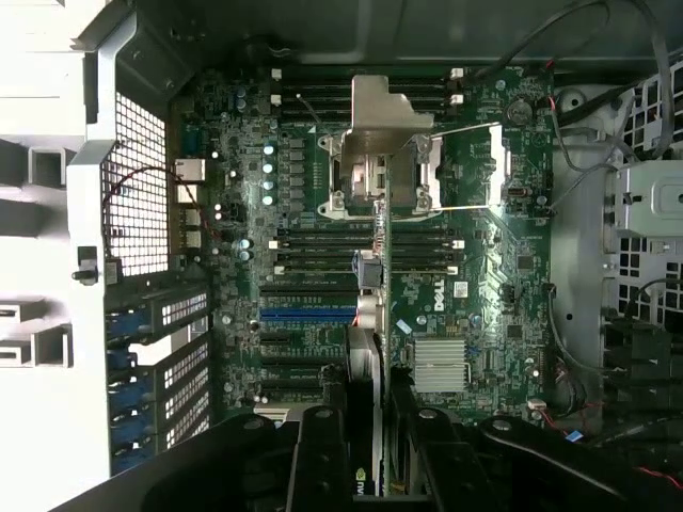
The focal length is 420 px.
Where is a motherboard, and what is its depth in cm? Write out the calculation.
Pixel: (290, 244)
Opposite edges: (181, 244), (549, 244)
Size in pixels = 549 − 181 = 368 px
Physical size ≈ 30.3 cm
Distance = focal length × physical size ÷ size in pixels = 420 × 30.3 ÷ 368 = 34.6 cm
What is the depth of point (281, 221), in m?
0.352
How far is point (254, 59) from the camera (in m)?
0.335
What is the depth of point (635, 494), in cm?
7.5
